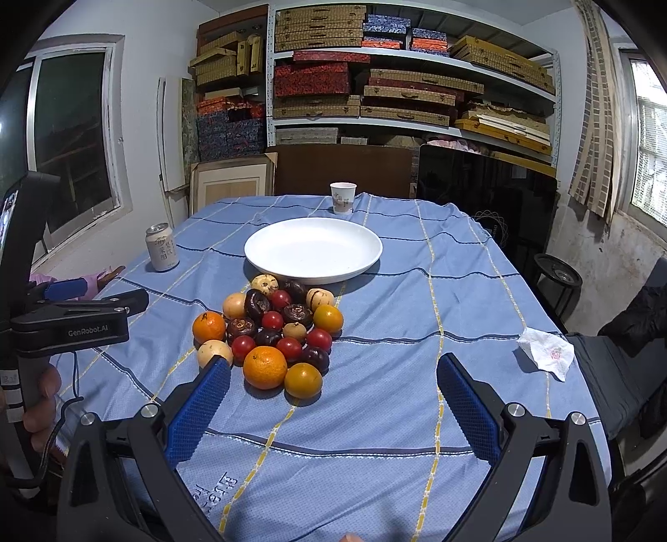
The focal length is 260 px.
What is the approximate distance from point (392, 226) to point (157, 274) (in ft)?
1.862

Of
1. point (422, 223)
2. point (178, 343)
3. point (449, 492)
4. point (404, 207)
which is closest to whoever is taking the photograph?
point (449, 492)

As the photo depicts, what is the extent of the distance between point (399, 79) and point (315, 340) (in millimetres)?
1590

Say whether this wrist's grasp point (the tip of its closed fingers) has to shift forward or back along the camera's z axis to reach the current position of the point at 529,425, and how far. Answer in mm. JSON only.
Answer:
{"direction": "back", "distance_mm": 76}

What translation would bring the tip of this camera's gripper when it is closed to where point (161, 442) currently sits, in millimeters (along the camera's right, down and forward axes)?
(-54, 12, -76)

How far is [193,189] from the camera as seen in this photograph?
1.504 m

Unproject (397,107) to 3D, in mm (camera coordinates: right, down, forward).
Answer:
(362, -1031, 1209)

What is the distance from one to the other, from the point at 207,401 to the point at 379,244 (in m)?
0.427

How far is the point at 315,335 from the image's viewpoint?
11.53 inches

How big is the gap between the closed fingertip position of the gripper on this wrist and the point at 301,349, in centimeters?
16.1

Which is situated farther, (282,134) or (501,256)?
(282,134)

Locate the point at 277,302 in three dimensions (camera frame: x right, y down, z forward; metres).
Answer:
(-0.080, 0.025, 0.352)

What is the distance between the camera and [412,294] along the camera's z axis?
398 mm

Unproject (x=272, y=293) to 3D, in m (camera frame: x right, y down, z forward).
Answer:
(-0.091, 0.014, 0.363)

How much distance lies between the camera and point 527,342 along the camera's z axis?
0.252 metres

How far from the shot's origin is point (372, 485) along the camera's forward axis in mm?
162

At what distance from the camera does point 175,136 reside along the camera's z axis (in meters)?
1.266

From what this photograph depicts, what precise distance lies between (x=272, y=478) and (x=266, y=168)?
1.578 metres

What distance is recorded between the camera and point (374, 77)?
1.152 metres

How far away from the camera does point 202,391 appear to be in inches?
3.22

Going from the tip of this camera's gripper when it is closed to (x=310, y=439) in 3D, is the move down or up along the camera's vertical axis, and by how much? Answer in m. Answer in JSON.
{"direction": "down", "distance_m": 0.105}

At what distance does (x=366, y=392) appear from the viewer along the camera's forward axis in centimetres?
25.1

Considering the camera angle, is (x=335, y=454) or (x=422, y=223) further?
(x=422, y=223)

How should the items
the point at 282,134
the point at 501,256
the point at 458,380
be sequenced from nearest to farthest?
the point at 458,380 < the point at 501,256 < the point at 282,134

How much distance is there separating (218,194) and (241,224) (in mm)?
1087

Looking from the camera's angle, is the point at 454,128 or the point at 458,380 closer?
the point at 458,380

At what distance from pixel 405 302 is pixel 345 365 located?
15.1 cm
